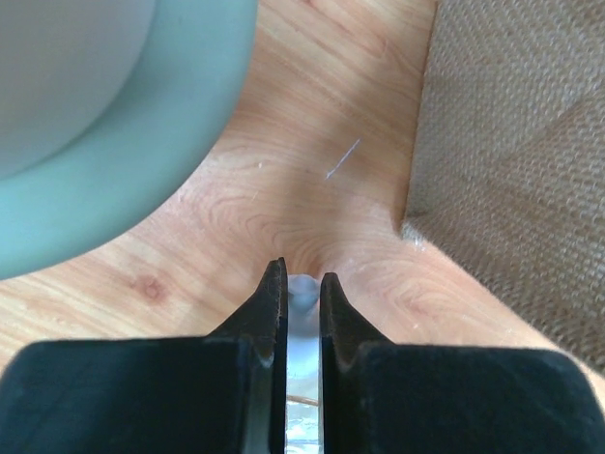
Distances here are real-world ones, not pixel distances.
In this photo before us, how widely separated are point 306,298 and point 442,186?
7.6 centimetres

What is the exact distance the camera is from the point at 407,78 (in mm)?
158

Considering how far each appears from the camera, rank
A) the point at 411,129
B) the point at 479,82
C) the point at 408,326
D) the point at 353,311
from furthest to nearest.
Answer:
1. the point at 408,326
2. the point at 411,129
3. the point at 479,82
4. the point at 353,311

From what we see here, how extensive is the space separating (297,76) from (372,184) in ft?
0.183

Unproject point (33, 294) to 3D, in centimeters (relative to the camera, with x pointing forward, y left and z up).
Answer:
(16.7, 12.0, -3.0)

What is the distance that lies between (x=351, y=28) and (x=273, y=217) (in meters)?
0.084

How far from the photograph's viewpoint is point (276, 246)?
0.173m

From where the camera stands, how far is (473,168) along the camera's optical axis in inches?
5.48

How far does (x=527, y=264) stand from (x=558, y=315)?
0.019 m

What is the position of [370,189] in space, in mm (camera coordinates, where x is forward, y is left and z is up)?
(170, -31, 17)

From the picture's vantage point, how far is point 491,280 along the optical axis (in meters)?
0.110

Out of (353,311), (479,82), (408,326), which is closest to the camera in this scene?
(353,311)

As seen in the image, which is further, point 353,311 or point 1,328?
point 1,328

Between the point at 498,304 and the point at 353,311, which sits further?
the point at 498,304

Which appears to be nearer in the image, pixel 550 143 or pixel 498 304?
pixel 550 143

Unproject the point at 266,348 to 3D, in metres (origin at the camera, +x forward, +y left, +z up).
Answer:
(0.071, 0.007, -0.023)

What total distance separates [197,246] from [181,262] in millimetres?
10

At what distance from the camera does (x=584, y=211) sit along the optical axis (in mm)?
91

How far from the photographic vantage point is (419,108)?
161 millimetres

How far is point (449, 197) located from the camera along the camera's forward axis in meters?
0.151

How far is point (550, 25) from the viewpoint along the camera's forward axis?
111mm

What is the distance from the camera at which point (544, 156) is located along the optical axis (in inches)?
4.29

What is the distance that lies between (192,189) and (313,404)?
0.126 meters
